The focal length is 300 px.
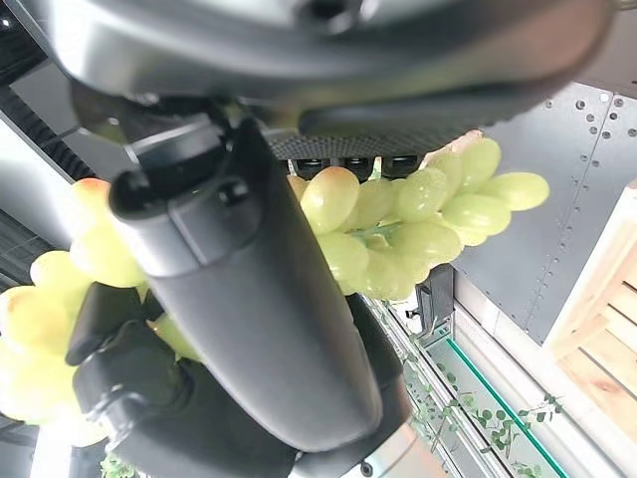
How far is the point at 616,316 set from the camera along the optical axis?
51.6 cm

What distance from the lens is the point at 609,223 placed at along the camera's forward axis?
32.9 centimetres

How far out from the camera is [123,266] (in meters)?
0.102

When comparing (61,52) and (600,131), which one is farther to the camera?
(600,131)

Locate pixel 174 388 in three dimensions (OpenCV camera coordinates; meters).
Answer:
(-0.049, 0.048, 0.102)

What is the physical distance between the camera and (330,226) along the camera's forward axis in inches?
3.90

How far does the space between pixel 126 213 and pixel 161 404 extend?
0.076m

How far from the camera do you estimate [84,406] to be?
0.090m

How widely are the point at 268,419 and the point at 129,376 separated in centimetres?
5.3

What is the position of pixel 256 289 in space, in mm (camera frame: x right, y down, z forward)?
(-11, 7, 55)

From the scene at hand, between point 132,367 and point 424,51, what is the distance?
4.46 inches

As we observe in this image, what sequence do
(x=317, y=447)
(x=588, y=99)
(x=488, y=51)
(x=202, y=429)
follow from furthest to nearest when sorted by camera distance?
(x=588, y=99) > (x=202, y=429) > (x=317, y=447) > (x=488, y=51)

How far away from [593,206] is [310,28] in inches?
24.18

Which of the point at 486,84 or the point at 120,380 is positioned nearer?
the point at 486,84

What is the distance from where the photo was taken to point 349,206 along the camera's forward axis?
0.324 feet

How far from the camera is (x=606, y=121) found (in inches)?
15.44

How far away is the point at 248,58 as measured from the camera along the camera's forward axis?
0.137 ft

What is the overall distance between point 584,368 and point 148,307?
0.687 meters

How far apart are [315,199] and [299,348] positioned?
0.050 meters

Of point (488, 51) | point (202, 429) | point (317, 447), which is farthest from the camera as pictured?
point (202, 429)

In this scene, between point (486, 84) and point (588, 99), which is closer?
point (486, 84)

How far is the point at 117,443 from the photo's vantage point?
0.088 metres

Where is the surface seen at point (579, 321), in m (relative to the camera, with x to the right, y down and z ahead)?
(0.453, 0.124, 0.508)
